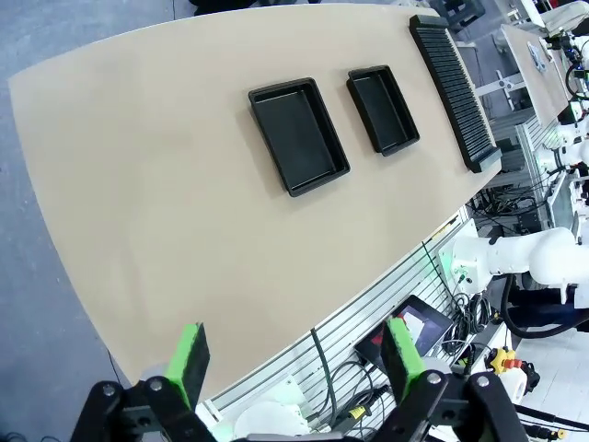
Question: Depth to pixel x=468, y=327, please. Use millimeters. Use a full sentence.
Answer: The camera sees pixel x=468, y=327 at a depth of 1000 mm.

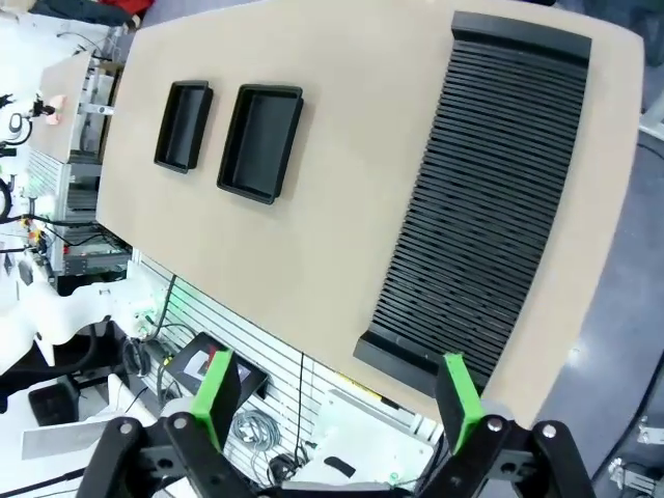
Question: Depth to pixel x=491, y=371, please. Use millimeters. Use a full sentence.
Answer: The camera sees pixel x=491, y=371 at a depth of 419 mm.

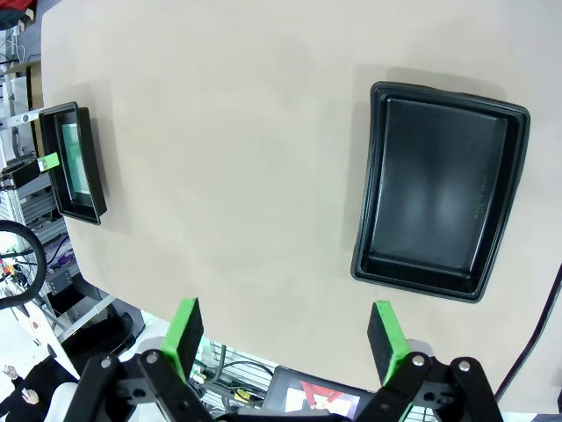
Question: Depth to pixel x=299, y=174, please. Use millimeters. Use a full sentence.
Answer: The camera sees pixel x=299, y=174 at a depth of 323 mm.

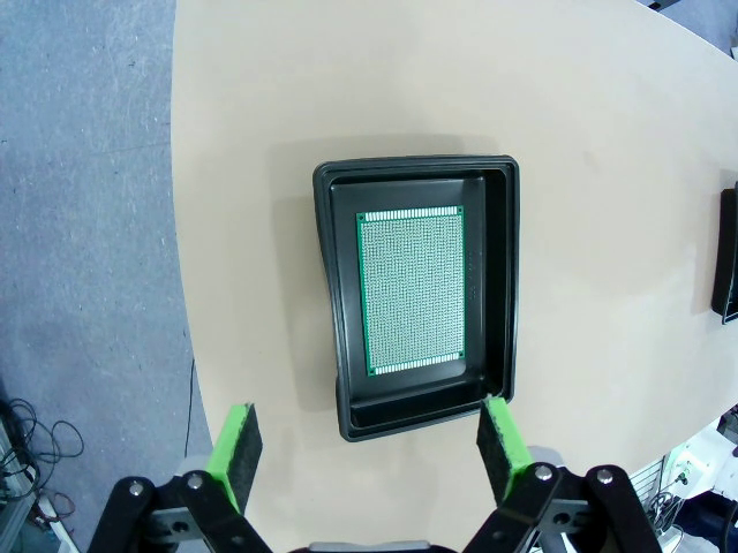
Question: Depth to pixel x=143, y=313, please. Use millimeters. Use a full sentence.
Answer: The camera sees pixel x=143, y=313 at a depth of 1076 mm.

